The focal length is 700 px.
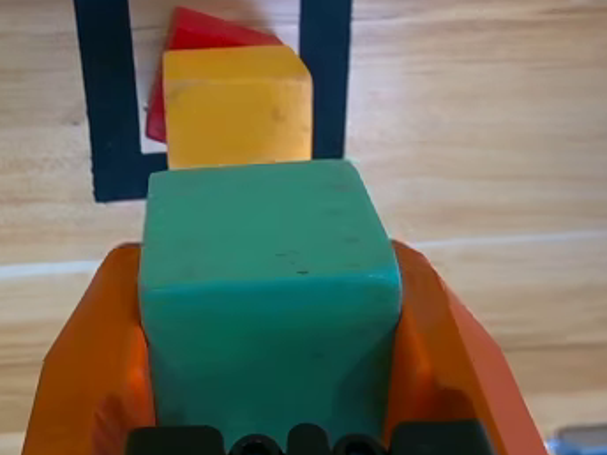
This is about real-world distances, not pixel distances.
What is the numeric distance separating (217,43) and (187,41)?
1.1cm

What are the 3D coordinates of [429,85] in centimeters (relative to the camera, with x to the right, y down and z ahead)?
(4.9, -5.6, 28.0)

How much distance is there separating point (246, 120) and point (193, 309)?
0.096m

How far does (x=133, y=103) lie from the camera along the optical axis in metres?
0.261

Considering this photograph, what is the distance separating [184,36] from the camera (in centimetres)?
24.3

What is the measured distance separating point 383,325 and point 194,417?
0.035 meters

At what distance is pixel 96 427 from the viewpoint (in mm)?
89

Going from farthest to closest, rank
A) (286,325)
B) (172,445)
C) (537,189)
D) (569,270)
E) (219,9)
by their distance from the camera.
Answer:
(569,270) > (537,189) > (219,9) > (286,325) > (172,445)

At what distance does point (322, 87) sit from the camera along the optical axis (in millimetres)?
273

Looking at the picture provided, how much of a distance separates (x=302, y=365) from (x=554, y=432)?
1.005 feet

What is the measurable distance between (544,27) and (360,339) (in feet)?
0.685

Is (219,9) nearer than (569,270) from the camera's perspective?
Yes

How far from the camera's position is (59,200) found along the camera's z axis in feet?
0.896

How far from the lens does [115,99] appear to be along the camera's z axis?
260 millimetres

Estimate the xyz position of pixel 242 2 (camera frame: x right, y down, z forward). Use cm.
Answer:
(-2.3, -8.2, 25.3)

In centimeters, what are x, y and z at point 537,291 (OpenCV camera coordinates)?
(10.6, 3.0, 33.4)

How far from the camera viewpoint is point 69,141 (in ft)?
0.864

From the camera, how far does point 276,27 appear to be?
25.9 cm

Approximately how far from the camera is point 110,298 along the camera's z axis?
0.113m

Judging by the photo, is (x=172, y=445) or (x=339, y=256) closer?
(x=172, y=445)

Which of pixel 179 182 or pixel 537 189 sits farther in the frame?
pixel 537 189

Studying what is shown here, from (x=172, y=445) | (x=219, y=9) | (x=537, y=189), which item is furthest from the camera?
(x=537, y=189)
